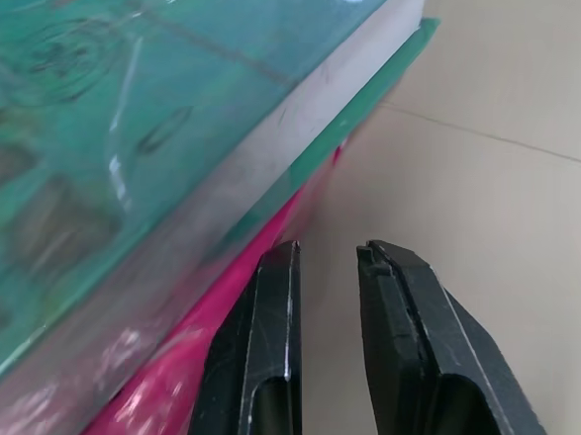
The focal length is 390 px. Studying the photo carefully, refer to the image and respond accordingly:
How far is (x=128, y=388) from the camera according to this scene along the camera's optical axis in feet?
0.270

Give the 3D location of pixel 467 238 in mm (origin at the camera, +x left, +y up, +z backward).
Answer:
(-63, -8, -137)

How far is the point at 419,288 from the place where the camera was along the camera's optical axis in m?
0.071

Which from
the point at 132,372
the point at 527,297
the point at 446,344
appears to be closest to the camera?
the point at 446,344

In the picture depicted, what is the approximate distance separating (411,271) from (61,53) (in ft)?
0.323

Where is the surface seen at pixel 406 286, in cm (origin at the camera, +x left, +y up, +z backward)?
(-2.1, -1.3, -7.2)

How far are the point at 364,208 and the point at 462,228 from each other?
0.036 m

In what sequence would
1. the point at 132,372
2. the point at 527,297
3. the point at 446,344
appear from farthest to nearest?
the point at 527,297 → the point at 132,372 → the point at 446,344

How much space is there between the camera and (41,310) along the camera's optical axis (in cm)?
6.3

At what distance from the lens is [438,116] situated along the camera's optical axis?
16.5 cm

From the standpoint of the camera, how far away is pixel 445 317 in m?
0.065

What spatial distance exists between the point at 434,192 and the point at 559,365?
0.068 meters

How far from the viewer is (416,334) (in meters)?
0.064

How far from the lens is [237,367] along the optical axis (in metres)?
0.060

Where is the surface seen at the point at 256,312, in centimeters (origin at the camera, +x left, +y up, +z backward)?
(0.6, -1.6, -6.7)

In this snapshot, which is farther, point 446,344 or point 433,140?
point 433,140

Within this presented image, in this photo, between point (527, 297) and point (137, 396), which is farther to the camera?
point (527, 297)

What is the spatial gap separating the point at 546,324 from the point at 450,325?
0.261 ft

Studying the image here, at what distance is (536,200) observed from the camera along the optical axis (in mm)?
145

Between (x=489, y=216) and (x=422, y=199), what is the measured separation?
0.025 meters

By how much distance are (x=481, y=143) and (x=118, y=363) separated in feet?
0.496

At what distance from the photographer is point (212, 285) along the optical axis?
9.0 cm
